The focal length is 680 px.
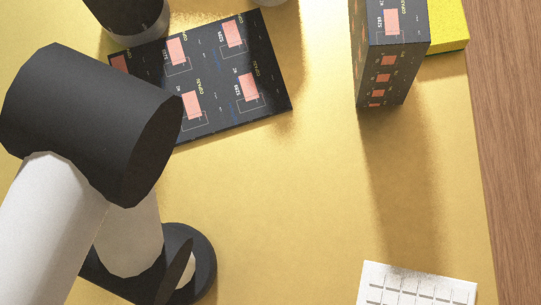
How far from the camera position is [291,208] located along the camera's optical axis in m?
0.822

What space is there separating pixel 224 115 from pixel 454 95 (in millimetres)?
283

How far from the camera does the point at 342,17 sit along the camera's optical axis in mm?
869

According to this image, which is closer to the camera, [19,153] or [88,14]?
[19,153]

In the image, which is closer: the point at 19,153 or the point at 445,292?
the point at 19,153

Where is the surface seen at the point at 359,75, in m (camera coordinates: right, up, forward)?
(0.099, 0.085, 0.757)

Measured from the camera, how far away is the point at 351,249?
31.80 inches

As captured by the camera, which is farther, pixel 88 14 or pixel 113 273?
pixel 88 14

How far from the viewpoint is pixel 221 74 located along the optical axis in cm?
85.2

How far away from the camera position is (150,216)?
0.511 m

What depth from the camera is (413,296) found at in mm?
776

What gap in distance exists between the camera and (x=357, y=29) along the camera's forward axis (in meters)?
0.754

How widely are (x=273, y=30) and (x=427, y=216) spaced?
301 mm

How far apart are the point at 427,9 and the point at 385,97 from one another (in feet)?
0.588

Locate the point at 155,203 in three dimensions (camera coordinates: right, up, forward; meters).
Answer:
(-0.087, -0.038, 0.515)

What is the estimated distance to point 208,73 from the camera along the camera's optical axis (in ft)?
2.801

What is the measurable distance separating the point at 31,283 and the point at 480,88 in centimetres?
147.9
